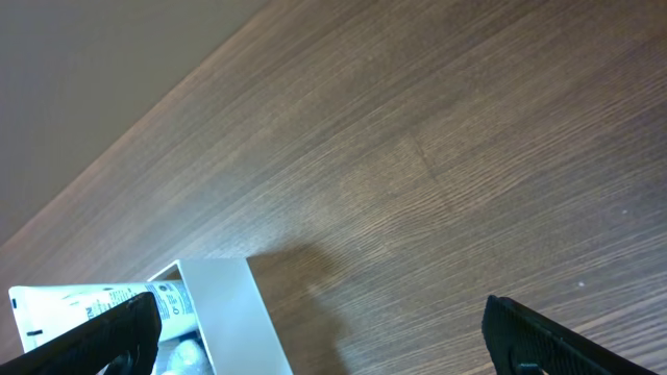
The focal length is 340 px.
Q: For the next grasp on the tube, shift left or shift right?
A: Left.
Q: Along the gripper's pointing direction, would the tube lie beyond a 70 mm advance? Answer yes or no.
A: Yes.
